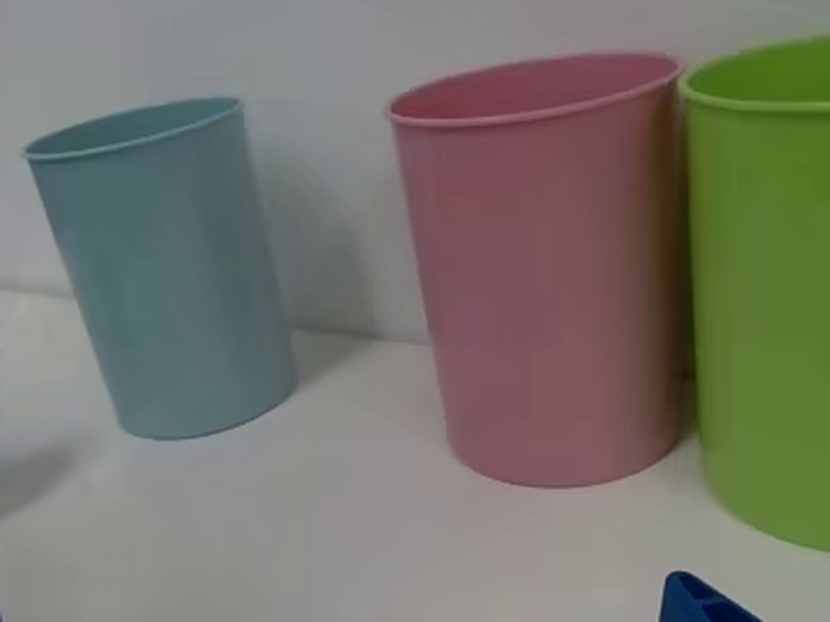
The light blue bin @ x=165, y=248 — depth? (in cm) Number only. 58.7
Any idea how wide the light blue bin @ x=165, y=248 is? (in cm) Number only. 13.8
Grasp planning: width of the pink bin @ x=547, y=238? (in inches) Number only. 5.3
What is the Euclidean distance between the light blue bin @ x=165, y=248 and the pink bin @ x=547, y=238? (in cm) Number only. 26.3
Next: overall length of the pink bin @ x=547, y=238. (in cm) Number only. 24.8
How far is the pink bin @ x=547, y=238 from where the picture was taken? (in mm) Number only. 429
